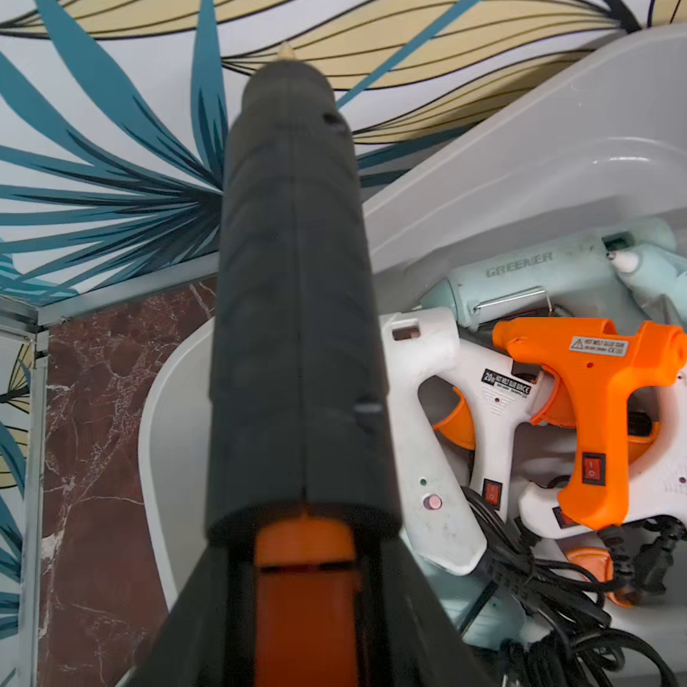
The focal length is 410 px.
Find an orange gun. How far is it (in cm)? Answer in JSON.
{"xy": [602, 363], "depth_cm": 22.5}
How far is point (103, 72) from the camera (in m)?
0.240
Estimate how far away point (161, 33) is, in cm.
22.5
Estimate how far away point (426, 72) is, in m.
0.274
